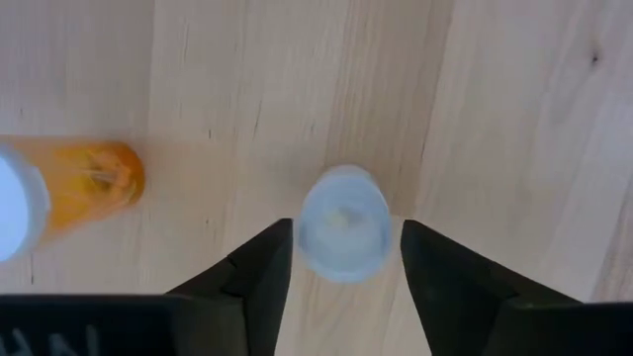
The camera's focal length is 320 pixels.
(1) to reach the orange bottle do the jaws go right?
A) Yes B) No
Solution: B) No
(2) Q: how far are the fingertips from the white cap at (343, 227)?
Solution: 0.3 inches
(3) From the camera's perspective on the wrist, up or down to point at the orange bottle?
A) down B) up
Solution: B) up
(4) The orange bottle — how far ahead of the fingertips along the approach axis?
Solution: 0.8 inches
